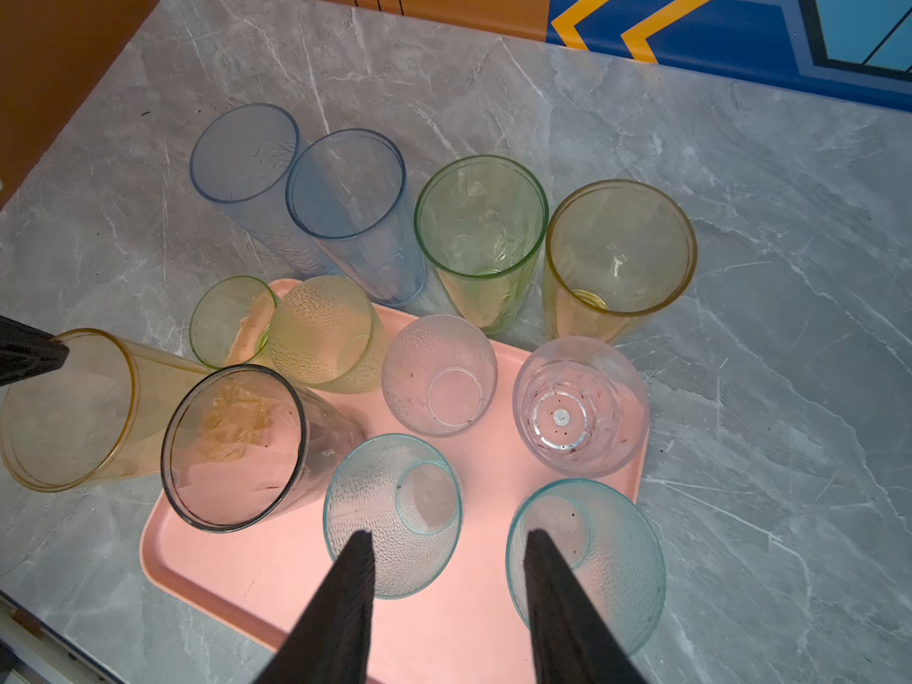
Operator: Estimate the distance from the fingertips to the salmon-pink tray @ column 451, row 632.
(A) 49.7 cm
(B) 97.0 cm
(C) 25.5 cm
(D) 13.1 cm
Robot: (C)
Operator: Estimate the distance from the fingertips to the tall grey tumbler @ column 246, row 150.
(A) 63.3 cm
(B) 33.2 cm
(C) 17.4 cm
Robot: (B)
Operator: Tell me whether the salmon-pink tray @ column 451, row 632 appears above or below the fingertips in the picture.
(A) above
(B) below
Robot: (B)
